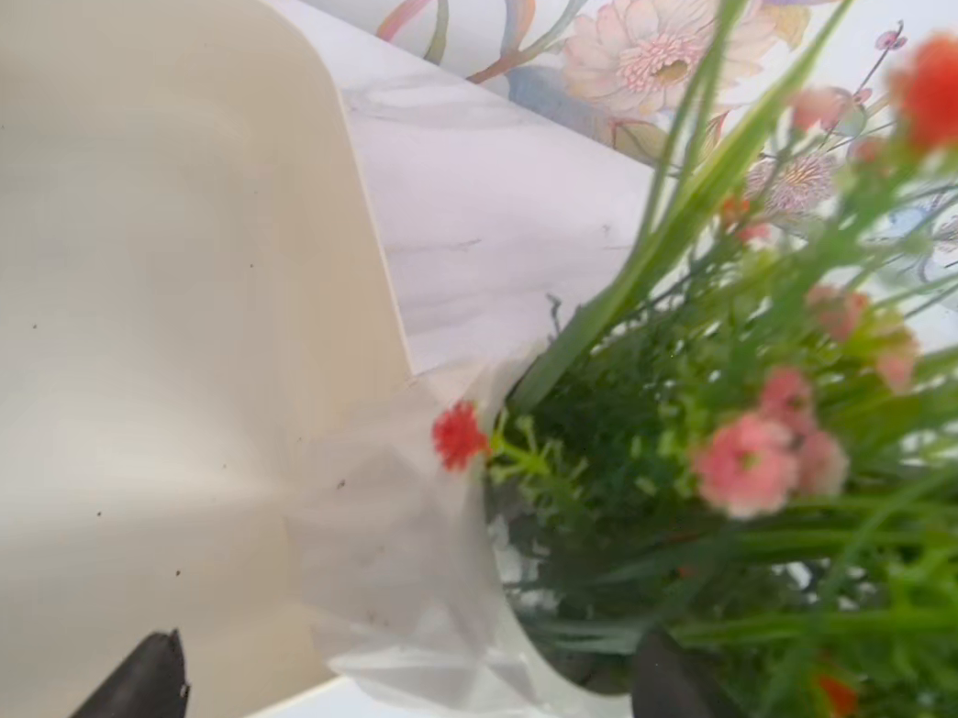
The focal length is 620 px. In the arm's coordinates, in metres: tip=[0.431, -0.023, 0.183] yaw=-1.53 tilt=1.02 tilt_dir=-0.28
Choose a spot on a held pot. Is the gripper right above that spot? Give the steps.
Held pot: at (417, 590)
Where the gripper would land: (205, 665)
Gap right in the image ≈ 0.018 m
Gap up in the image ≈ 0.013 m
Image right, in the arm's axes = (cos(yaw), sin(yaw)) = (cos(-1.53), sin(-1.53)) = (0.041, -0.999)
Image up, in the arm's axes = (-sin(yaw), cos(yaw)) = (0.999, 0.041)
Move = gap right · image right + gap up · image up = 0.018 · (0.041, -0.999) + 0.013 · (0.999, 0.041) = (0.014, -0.017) m
Goal = tip + move = (0.431, -0.023) + (0.014, -0.017) = (0.445, -0.040) m
Length of the move = √(0.014² + (-0.017)²) = 0.022 m
Lined up (within 0.02 m)? 0.022 ≥ 0.02, so no
